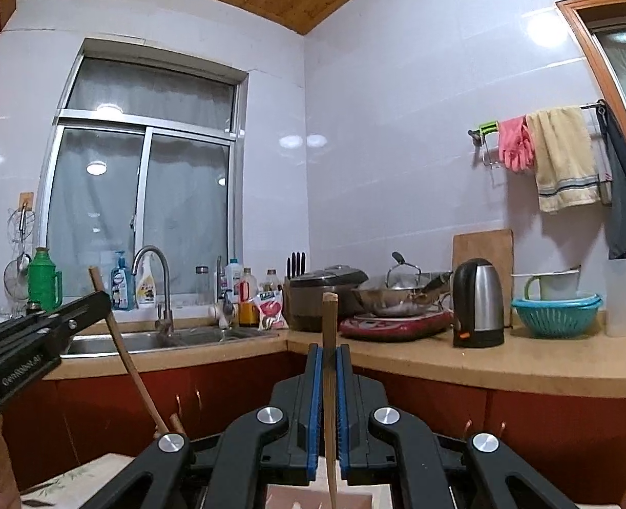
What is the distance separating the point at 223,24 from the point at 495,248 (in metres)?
2.144

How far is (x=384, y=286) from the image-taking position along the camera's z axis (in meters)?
0.994

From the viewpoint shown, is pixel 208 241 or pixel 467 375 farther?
pixel 208 241

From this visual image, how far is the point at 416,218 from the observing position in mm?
1348

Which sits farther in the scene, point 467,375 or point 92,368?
point 92,368

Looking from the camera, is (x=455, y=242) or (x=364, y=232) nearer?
(x=455, y=242)

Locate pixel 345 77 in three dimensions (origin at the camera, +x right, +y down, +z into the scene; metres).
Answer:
(0.187, -1.106, 1.737)

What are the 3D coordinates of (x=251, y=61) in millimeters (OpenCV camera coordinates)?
(-426, -1296, 1810)

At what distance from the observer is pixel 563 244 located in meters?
0.839

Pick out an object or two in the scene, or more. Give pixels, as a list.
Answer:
- flowered cloth (68, 481)

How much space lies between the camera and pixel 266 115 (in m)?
1.847

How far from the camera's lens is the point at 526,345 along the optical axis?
0.651 m

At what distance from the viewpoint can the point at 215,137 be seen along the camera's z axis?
1752mm

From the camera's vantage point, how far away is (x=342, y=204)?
1722mm

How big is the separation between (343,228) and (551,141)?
1.147m

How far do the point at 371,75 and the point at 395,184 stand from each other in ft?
2.293

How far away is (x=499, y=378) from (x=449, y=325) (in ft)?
1.694

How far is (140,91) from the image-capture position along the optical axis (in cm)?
156.2
